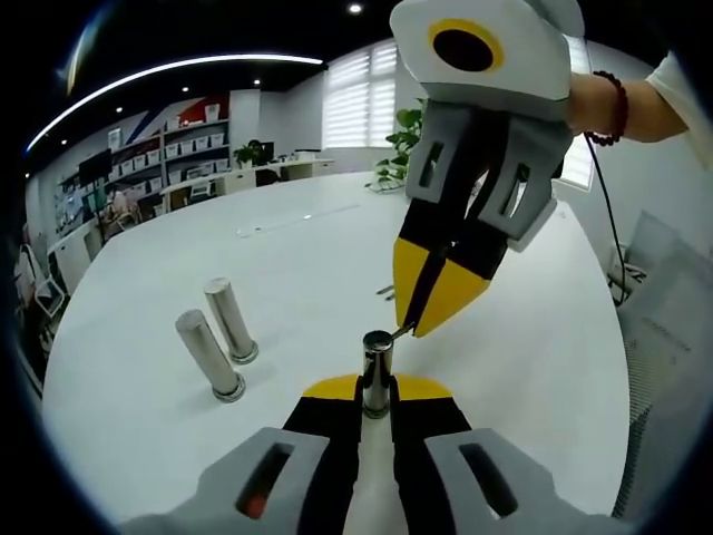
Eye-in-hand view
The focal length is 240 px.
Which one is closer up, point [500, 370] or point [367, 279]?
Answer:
Point [500, 370]
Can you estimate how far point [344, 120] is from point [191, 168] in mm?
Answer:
About 3326 mm
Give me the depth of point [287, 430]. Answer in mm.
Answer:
About 57 mm
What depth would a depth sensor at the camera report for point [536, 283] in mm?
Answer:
About 263 mm
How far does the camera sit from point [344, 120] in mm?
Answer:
About 3357 mm
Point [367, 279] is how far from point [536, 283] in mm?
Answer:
About 228 mm
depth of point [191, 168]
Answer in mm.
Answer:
About 3449 mm
